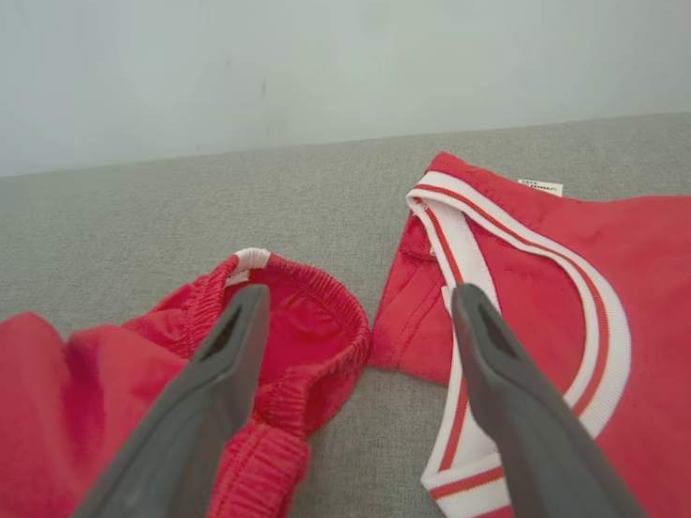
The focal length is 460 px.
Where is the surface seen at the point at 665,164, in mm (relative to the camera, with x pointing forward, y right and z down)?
(286, 209, -62)

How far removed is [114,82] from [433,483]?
60.4 centimetres

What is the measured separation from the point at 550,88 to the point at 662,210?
32.9 cm

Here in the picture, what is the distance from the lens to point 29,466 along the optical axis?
0.464 ft

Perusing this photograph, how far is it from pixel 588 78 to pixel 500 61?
0.322 ft

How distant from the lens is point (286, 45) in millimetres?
510

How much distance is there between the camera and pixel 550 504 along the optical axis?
64mm

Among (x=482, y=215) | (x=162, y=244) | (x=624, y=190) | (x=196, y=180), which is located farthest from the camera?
(x=196, y=180)

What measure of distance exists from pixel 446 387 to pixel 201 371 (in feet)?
0.44

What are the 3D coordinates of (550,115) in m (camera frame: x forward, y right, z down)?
(0.512, 0.235, -0.165)

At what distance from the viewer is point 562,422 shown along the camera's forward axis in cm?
7.3

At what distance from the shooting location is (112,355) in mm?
159

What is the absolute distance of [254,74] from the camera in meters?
0.54

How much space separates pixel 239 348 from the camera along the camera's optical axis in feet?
0.28

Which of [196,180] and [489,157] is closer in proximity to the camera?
[489,157]

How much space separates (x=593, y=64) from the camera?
0.47 metres

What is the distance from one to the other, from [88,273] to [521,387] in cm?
29.2

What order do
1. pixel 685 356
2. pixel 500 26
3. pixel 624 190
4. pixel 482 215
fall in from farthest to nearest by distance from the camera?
pixel 500 26
pixel 624 190
pixel 482 215
pixel 685 356

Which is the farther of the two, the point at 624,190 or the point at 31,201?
the point at 31,201

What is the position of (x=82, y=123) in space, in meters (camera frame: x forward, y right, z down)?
(0.623, -0.349, -0.180)

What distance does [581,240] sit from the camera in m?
0.21

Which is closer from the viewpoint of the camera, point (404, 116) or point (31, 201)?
point (31, 201)

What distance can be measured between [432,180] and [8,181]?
45.7 centimetres
